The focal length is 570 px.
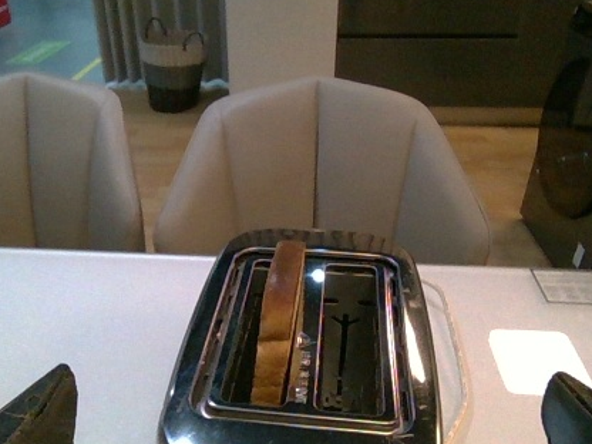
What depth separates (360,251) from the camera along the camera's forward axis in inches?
17.38

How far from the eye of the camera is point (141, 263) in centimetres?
77.7

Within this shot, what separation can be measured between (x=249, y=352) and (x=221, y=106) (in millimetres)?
600

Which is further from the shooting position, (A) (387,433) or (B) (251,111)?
(B) (251,111)

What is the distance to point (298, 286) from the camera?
35.5cm

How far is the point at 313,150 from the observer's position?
3.027 ft

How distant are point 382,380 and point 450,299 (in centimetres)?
41.4

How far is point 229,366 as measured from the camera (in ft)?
1.102

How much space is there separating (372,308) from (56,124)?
0.732m

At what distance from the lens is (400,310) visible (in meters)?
0.384

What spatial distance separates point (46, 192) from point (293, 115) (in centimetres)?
45.2

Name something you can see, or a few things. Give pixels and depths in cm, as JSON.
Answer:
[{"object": "bread", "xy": [279, 318], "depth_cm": 33.5}]

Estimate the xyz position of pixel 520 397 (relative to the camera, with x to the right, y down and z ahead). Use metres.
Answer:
(0.226, 0.178, 0.573)

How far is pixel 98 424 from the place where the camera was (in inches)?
20.44

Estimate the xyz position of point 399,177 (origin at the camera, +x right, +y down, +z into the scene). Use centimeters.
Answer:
(16.0, -6.9, 90.6)

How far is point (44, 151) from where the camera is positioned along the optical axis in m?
0.955

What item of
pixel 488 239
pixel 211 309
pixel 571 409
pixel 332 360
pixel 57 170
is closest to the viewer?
pixel 571 409

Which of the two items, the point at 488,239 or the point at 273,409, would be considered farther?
the point at 488,239
